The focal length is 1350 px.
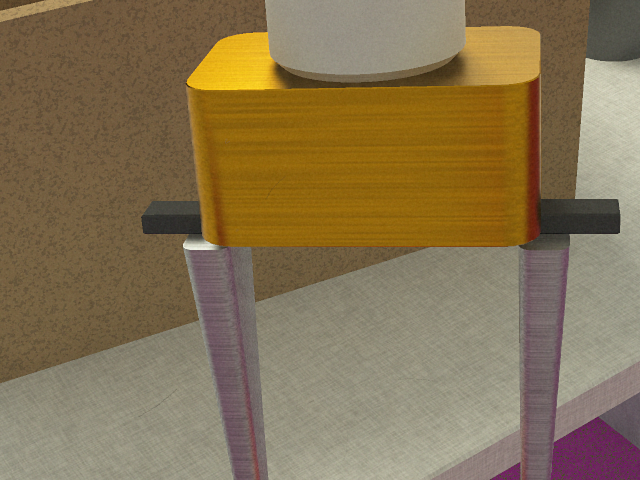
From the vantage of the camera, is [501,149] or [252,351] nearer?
[501,149]

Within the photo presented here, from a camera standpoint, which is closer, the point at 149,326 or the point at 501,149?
the point at 501,149

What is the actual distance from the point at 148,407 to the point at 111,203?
0.116 metres

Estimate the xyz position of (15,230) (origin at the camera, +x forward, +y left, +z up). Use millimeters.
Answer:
(726, 163, 5)

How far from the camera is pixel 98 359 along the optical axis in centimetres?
78.9

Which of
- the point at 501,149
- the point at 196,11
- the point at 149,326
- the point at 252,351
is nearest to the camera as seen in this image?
the point at 501,149

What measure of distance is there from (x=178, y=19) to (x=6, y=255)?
15.9 centimetres

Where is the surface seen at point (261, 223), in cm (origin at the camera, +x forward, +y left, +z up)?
(35.6, 1.5, 0.4)

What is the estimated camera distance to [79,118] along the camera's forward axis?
0.706 meters

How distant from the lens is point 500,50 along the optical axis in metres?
0.358

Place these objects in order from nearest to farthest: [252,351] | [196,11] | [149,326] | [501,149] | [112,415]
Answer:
1. [501,149]
2. [252,351]
3. [196,11]
4. [112,415]
5. [149,326]

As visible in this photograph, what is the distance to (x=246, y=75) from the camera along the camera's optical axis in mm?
353

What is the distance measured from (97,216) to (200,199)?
394mm

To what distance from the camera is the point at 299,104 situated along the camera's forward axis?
34.1 centimetres

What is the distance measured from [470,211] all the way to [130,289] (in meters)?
0.460

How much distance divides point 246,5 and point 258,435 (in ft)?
1.150

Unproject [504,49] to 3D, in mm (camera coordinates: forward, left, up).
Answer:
(359, -49, 51)

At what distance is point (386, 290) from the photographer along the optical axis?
32.60 inches

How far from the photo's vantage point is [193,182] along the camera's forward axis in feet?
2.487

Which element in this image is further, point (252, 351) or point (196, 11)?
point (196, 11)

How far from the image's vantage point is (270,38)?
35.3 cm

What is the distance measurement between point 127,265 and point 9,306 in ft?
0.227

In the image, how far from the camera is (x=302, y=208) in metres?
0.352
